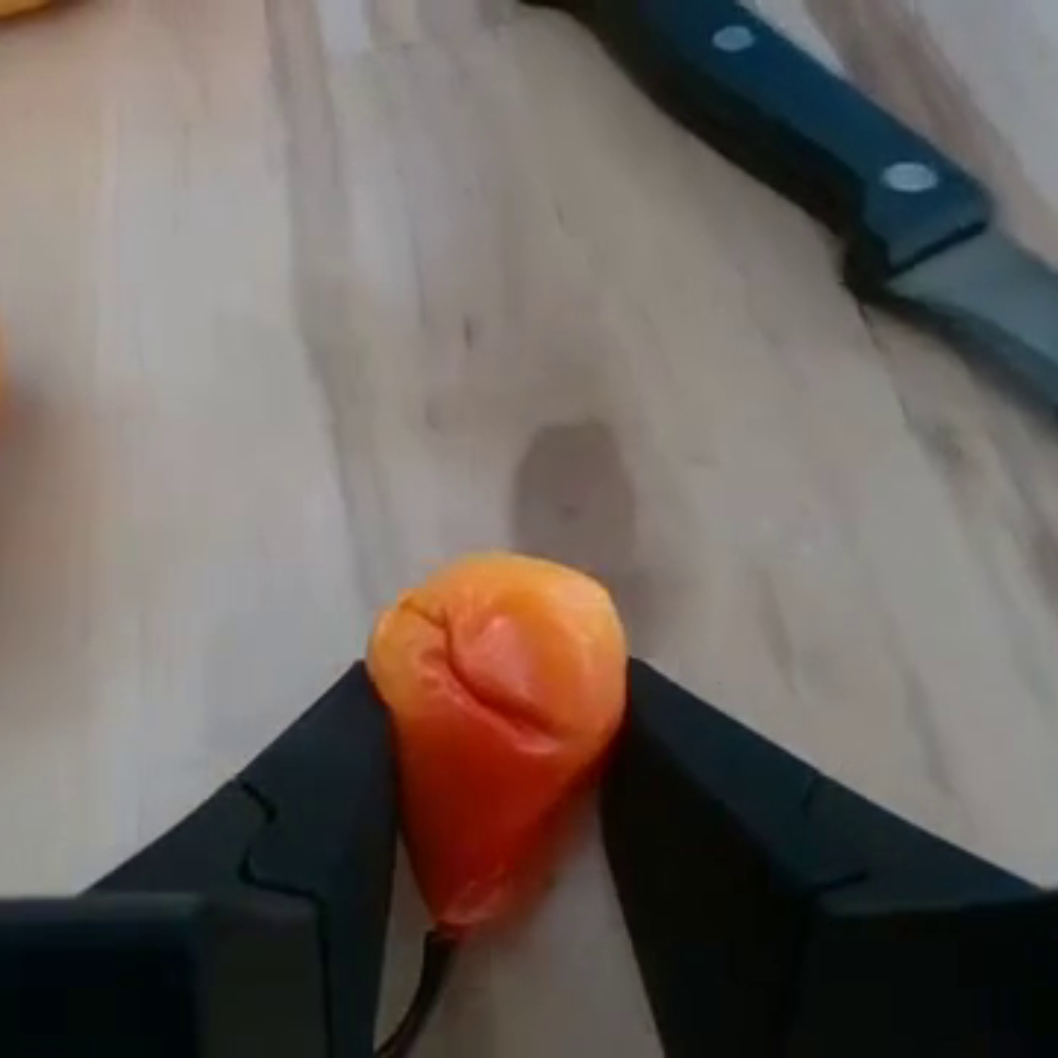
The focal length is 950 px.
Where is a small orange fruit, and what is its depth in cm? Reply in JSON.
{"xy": [498, 642], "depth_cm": 9.3}
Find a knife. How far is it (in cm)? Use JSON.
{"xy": [745, 89], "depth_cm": 15.0}
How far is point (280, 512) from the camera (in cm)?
13.5
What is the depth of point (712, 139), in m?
0.16
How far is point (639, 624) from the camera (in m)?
0.12
